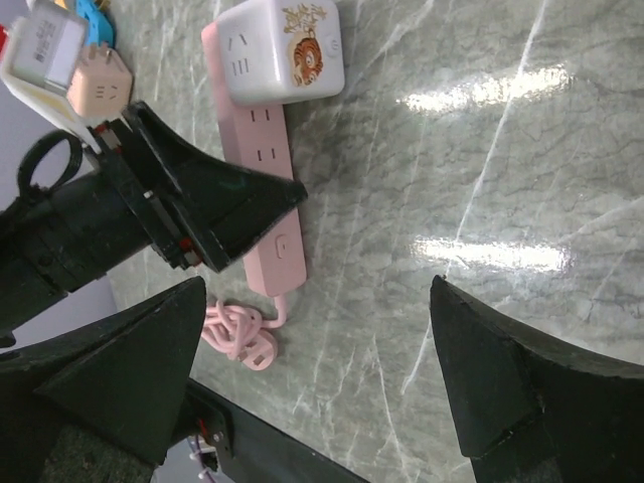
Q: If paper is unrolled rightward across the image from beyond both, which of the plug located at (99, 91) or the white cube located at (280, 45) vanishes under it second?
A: The white cube.
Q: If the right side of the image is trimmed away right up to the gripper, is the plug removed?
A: No.
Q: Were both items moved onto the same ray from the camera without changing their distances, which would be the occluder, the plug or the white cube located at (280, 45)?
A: The white cube.
